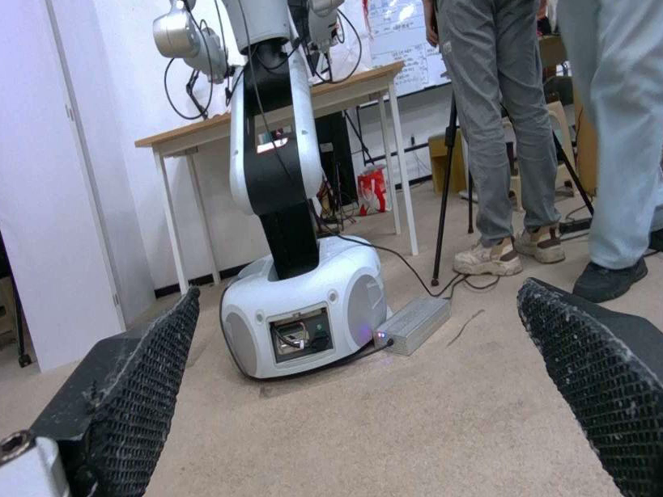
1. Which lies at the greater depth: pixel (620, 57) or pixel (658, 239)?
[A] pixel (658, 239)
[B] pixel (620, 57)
[A]
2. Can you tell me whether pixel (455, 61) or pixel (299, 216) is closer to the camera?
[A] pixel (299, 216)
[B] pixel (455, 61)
[A]
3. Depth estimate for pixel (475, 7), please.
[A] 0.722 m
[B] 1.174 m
[B]
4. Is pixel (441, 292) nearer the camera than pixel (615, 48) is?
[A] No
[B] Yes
[A]
